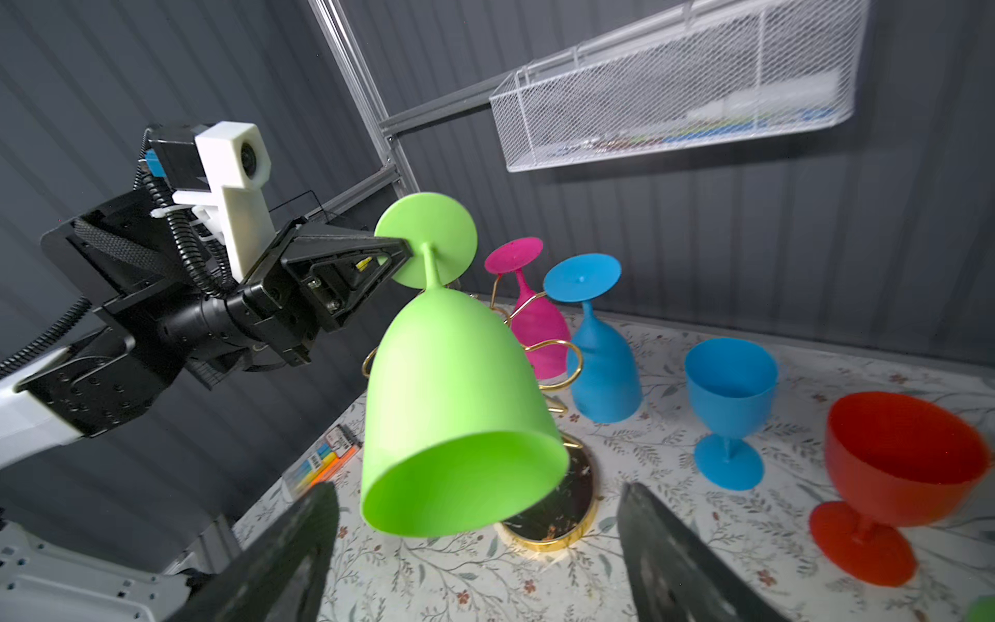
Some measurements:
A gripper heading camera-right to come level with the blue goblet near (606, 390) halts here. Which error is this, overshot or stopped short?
Stopped short
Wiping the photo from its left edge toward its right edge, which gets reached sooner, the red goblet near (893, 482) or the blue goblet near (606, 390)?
The blue goblet
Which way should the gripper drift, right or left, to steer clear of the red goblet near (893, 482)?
Left
